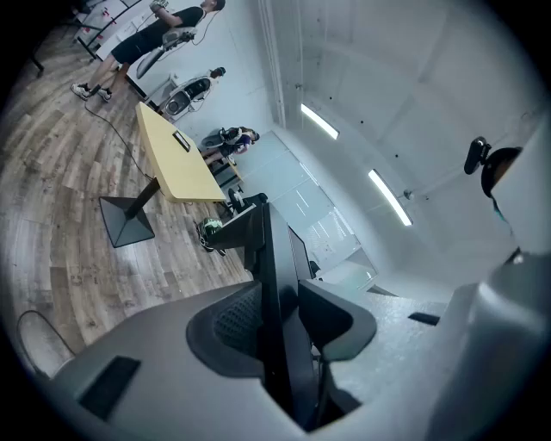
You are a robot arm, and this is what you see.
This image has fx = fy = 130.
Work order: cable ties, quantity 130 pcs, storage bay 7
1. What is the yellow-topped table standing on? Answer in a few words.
A wood-look plank floor
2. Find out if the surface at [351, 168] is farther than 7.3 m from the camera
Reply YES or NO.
NO
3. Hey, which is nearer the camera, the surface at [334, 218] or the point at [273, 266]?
The point at [273, 266]
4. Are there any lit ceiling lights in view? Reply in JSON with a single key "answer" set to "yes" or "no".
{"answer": "yes"}
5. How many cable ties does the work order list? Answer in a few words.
130 pcs
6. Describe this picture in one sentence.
A tilted fisheye view from a gripper shows a bright room with a few people, a table with a pale yellow top, a wood-look floor and long ceiling lights.
